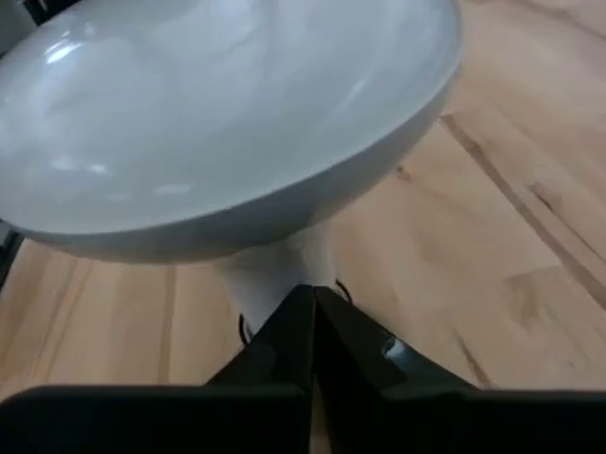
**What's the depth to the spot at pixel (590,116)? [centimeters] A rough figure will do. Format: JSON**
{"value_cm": 31}

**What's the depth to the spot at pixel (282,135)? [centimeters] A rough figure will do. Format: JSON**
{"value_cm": 7}

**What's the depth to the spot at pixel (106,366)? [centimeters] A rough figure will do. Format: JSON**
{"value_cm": 23}

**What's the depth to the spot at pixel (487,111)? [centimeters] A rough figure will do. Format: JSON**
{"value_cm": 34}

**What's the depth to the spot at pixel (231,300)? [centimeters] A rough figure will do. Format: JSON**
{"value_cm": 25}

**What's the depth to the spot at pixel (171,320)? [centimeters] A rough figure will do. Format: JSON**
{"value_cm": 24}

